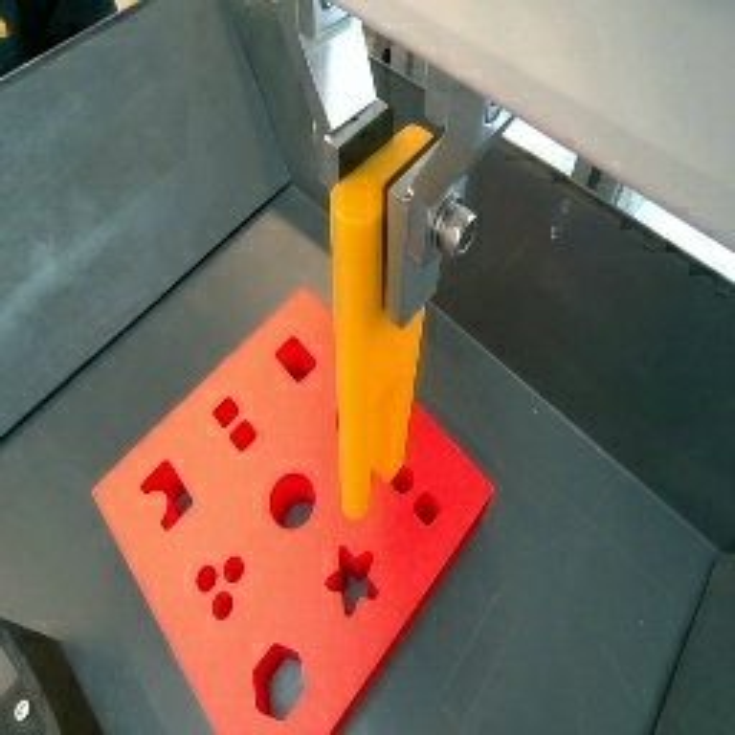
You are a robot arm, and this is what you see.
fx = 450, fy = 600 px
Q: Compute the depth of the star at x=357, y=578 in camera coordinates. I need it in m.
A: About 0.356 meters.
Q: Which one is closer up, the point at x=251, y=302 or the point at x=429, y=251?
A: The point at x=429, y=251.
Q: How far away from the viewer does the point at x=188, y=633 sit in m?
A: About 0.309 meters.
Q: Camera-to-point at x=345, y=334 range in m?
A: About 0.149 meters.
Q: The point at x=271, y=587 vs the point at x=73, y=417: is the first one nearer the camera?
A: Yep.
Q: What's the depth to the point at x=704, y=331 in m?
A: About 0.321 meters.
